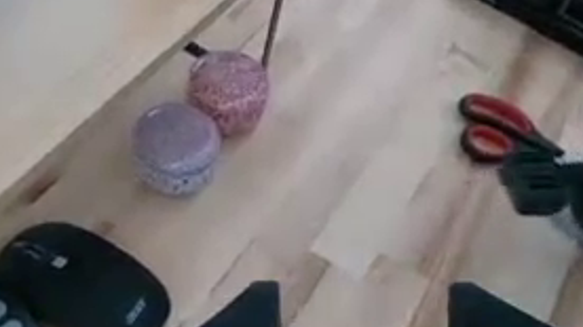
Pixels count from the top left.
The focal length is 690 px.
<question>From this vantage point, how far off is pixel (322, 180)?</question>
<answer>About 55.1 cm</answer>
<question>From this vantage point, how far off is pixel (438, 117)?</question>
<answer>About 62.5 cm</answer>
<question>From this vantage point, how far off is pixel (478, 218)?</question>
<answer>About 56.1 cm</answer>
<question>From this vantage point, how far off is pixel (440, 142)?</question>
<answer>About 60.6 cm</answer>
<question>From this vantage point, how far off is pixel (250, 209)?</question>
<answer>About 51.8 cm</answer>
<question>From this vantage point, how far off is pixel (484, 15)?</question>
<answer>About 74.2 cm</answer>
